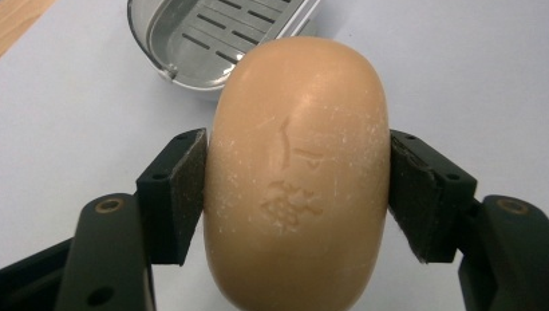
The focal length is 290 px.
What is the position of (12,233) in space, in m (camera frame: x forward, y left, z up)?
(0.200, 0.181, -0.054)

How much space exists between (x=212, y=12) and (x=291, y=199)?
0.516 ft

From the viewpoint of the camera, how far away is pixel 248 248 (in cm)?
7.9

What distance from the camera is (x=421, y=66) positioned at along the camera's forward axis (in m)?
0.205

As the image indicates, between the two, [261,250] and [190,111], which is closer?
[261,250]

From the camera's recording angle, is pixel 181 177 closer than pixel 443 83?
Yes

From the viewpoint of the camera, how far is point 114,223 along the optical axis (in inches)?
2.60

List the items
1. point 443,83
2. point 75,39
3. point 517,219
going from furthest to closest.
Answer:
1. point 75,39
2. point 443,83
3. point 517,219

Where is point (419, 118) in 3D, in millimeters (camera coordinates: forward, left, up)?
(199, -100, 25)

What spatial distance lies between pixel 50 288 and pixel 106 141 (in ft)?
0.544

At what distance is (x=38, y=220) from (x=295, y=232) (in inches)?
8.36

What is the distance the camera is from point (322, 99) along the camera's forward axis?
81mm

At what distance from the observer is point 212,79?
0.167 meters

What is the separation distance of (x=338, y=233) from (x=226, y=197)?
3.2 cm

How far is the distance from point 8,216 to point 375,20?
0.296 m

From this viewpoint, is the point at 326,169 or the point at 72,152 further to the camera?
the point at 72,152

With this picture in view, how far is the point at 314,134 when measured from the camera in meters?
0.078

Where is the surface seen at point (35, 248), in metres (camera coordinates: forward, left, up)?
(0.198, 0.164, -0.064)

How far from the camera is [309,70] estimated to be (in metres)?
0.084

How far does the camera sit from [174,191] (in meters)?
0.075

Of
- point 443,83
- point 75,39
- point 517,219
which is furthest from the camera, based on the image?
point 75,39

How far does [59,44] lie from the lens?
22.3cm

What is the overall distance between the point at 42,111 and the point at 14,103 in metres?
0.023
